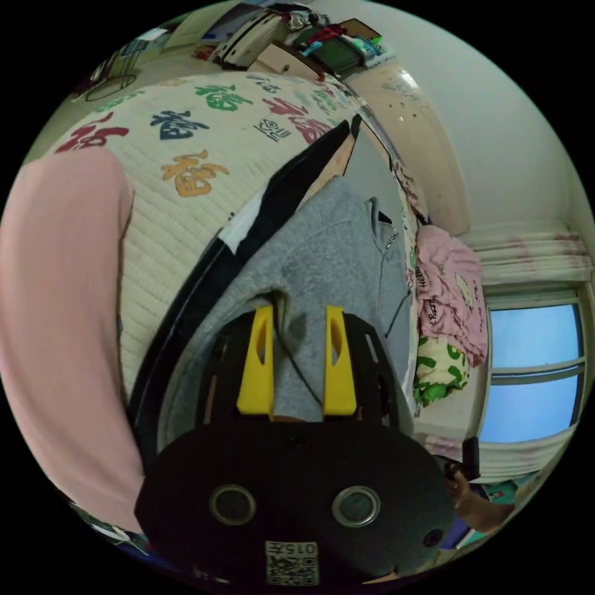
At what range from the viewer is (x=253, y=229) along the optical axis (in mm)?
214

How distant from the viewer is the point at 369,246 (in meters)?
0.42

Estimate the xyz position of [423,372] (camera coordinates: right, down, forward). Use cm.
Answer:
(75.9, 42.1, 86.4)

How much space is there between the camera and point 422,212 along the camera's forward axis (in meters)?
1.27

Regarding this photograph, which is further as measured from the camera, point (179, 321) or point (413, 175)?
point (413, 175)

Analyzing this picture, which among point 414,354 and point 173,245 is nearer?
point 173,245

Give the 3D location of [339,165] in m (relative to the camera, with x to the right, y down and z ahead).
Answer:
(0.118, -0.404, 0.407)

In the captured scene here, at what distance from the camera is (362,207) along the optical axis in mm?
417

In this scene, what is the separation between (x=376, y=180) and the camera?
639 millimetres

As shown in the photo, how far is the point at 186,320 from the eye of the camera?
0.16 metres

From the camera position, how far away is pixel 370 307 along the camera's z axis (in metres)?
0.39

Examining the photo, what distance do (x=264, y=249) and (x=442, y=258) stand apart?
1.34 metres

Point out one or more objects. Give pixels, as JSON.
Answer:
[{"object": "curtained window", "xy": [533, 372]}]

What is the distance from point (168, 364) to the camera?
142 millimetres

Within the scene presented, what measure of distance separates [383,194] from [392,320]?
60.4 centimetres

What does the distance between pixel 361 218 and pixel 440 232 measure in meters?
1.26

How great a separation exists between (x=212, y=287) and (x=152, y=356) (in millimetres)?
100

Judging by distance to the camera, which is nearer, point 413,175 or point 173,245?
point 173,245
